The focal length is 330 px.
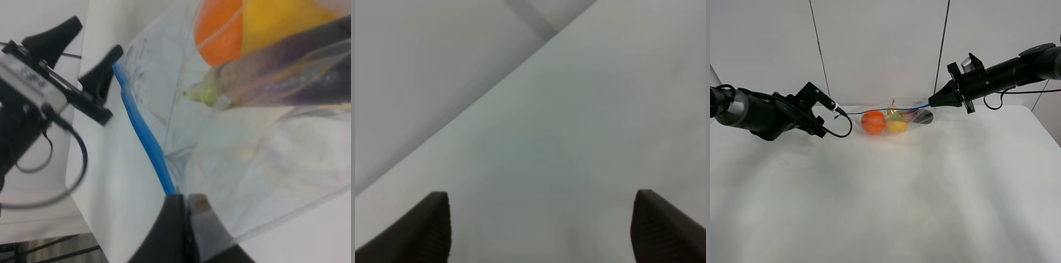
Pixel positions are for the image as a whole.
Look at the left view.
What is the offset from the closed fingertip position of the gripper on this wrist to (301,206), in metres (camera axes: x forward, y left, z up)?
(0.172, -0.107, -0.034)

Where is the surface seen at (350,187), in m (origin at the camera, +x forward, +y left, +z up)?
(0.261, -0.137, -0.042)

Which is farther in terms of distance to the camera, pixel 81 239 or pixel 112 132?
pixel 81 239

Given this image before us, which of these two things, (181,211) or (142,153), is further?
(142,153)

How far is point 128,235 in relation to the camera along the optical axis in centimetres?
57.8

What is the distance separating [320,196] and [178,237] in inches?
8.95

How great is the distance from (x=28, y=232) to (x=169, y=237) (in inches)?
65.11

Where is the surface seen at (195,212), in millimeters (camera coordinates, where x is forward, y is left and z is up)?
(100, -6, -24)

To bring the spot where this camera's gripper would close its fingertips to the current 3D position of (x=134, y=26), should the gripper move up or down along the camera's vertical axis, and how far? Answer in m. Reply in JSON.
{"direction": "up", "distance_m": 0.220}

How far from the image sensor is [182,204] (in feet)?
0.346

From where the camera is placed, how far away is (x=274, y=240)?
0.324 meters

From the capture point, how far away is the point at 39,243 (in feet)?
11.479

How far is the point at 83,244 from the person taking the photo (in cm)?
278.4

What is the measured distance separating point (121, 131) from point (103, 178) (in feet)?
0.416

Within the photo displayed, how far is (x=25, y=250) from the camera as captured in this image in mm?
3435

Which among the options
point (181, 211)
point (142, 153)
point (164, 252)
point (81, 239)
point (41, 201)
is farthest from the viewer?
point (81, 239)

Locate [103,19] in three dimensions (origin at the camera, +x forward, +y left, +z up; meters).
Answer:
(0.711, 0.151, 0.242)

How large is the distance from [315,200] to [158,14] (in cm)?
36.2

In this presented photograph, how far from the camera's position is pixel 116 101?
64.1 cm

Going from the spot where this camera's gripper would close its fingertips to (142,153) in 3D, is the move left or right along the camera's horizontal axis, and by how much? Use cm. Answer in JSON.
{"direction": "left", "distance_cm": 5.7}

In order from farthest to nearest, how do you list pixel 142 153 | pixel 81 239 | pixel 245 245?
1. pixel 81 239
2. pixel 142 153
3. pixel 245 245

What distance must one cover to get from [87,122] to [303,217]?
0.588 meters

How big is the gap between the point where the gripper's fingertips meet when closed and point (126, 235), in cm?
49.8

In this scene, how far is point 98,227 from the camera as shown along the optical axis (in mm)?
693

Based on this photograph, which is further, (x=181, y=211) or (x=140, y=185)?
(x=140, y=185)

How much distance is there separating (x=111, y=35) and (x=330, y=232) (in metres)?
0.550

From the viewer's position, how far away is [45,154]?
934mm
